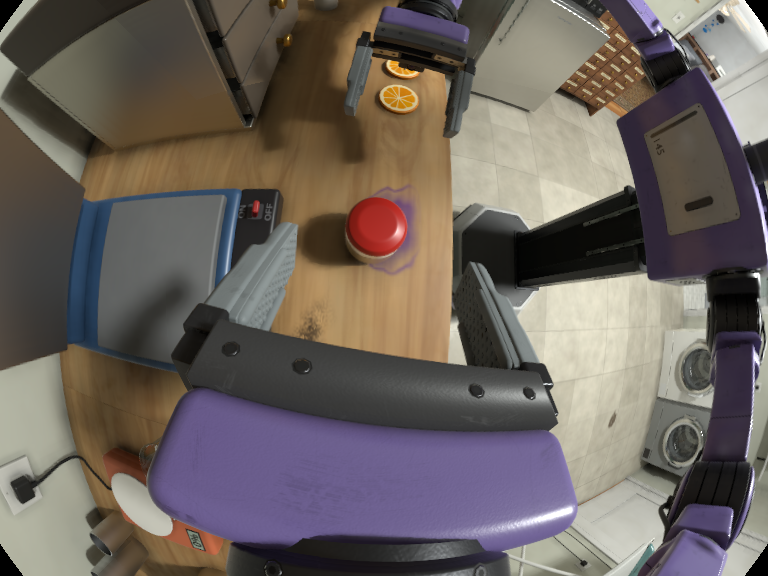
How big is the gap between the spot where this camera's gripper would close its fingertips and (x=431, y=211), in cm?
21.0

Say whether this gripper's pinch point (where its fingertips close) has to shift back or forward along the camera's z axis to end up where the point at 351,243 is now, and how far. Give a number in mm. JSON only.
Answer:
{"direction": "forward", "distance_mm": 115}

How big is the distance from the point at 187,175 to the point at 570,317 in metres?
1.769

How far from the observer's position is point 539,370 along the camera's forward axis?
8.7 centimetres

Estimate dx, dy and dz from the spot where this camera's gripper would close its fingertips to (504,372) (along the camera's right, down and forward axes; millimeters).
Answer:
(36, 38, -81)

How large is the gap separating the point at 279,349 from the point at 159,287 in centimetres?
28.6

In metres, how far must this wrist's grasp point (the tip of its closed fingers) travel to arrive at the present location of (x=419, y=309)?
0.182

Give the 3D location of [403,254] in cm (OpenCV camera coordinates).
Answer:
(2.3, -4.0, 32.7)

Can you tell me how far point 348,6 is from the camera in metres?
0.350

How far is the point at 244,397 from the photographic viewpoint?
5.1 cm

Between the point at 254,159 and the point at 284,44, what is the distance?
0.191 metres

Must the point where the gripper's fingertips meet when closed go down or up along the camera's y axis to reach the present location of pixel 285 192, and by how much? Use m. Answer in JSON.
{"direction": "up", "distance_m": 0.103}

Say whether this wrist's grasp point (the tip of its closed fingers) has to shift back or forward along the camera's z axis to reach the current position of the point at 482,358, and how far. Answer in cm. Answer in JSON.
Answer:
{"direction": "back", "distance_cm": 3.9}

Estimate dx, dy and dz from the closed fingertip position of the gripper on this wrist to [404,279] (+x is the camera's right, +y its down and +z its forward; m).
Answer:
(0.026, 0.004, 0.172)

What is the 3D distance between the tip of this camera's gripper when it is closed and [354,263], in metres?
0.169

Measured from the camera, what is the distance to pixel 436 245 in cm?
33.3

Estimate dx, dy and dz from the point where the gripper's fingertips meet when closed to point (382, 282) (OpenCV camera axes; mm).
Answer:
(0, 7, 168)

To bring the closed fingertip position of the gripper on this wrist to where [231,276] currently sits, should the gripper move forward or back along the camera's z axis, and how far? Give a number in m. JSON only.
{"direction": "back", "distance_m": 0.061}

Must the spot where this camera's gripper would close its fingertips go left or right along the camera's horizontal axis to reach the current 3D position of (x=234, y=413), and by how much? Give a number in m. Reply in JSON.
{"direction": "left", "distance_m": 0.027}

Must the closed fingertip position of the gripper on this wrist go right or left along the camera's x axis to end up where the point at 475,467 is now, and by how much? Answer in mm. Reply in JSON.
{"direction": "right", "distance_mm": 21}
